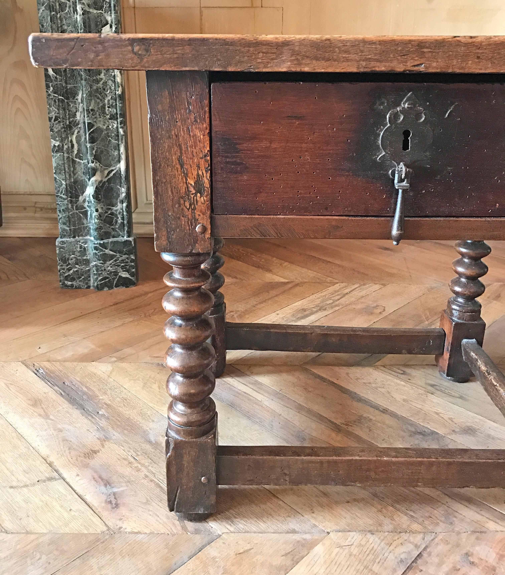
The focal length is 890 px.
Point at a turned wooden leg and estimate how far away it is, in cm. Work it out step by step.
Pixel: (191, 388)
Edge pixels: (186, 255), (193, 520)
Size in the image = sqrt((193 - 186)^2 + (520 - 255)^2) = 265 px
True size ≈ 40.9 cm
Depth = focal length * true size / size in the image = 890 * 40.9 / 265 = 137.4 cm
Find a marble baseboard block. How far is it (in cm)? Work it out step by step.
Pixel: (96, 263)
Edge pixels: (58, 262), (135, 264)
Size in the image = sqrt((135 - 58)^2 + (264 - 262)^2) = 77 px
True size ≈ 19.4 cm
Depth = focal length * true size / size in the image = 890 * 19.4 / 77 = 224.2 cm
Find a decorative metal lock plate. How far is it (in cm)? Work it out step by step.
Pixel: (405, 151)
Edge pixels: (396, 245), (410, 92)
Size in the image = sqrt((410 - 396)^2 + (245 - 92)^2) = 154 px
True size ≈ 21.5 cm
Depth = focal length * true size / size in the image = 890 * 21.5 / 154 = 124.3 cm
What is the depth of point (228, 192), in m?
1.270
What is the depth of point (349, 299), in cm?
216.9
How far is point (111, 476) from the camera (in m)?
1.489
